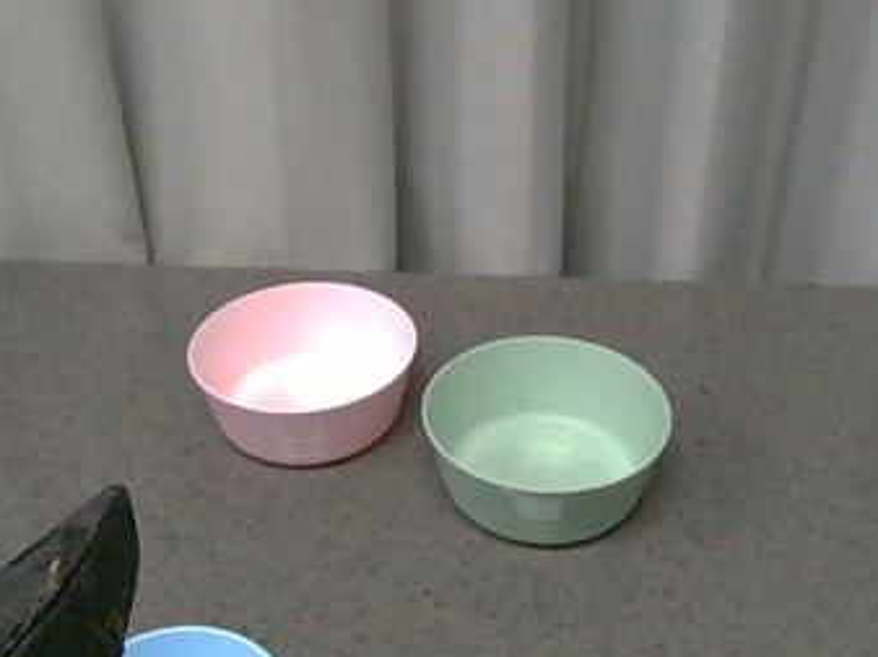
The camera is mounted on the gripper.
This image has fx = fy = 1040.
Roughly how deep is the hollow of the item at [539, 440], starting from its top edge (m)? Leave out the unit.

0.043

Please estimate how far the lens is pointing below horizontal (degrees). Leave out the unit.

33

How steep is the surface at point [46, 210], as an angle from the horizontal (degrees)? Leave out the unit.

84

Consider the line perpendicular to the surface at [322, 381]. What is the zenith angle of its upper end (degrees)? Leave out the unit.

7

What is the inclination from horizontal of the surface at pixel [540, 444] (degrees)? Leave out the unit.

12

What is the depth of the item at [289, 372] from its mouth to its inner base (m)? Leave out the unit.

0.043

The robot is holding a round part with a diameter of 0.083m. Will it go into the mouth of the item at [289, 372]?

Yes.

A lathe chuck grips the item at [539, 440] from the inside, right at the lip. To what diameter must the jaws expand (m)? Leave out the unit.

0.109

